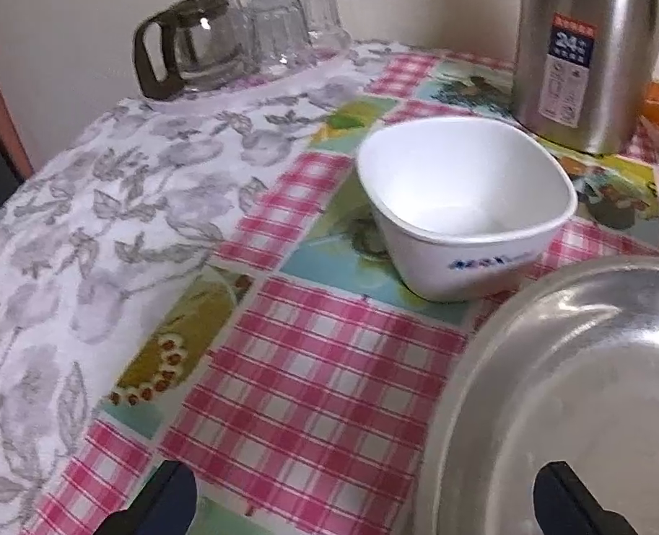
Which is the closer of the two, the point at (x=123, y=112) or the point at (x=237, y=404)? the point at (x=237, y=404)
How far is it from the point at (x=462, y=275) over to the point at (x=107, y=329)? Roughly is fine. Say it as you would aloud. twenty-two centimetres
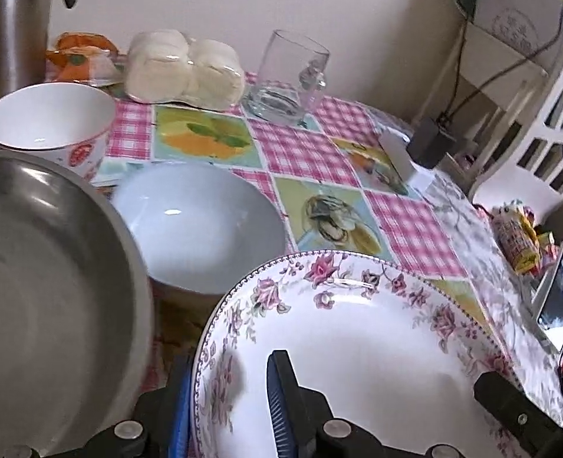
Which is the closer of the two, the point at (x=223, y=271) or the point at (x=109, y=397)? the point at (x=109, y=397)
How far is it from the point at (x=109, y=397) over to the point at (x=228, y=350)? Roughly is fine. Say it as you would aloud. six centimetres
